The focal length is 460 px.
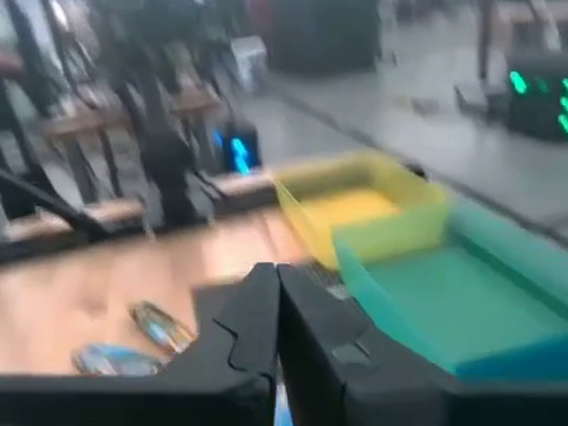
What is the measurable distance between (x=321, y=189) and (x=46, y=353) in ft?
1.707

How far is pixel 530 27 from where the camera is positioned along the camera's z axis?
3.744 meters

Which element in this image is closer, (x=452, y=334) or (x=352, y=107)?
(x=452, y=334)

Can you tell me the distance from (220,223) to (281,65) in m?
4.707

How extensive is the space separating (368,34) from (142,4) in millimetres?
5129

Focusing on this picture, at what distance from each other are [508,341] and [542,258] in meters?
0.098

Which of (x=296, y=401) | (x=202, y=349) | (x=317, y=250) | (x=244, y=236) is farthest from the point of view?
(x=244, y=236)

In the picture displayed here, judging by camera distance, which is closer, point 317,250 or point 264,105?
point 317,250

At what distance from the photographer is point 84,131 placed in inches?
73.87

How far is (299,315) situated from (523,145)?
3687 mm

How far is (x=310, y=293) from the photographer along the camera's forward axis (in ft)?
0.279

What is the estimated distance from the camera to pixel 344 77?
214.83 inches

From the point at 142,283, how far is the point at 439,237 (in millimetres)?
414

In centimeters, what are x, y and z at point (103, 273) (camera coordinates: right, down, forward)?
(-28.0, 9.4, 67.1)

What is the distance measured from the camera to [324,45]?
515.1cm

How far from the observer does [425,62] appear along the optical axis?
5.281 metres

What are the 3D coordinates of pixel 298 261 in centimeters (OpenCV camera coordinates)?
(1.8, 6.8, 64.1)

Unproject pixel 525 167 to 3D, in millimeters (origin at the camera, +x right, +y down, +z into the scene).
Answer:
(1479, -282, 2959)

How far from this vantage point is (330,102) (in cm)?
495.6

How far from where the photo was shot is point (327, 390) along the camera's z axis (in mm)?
67

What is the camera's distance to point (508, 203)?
8.267ft

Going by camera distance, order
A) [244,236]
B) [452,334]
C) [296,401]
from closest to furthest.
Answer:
[296,401] < [452,334] < [244,236]

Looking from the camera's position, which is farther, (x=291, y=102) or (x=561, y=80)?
(x=291, y=102)
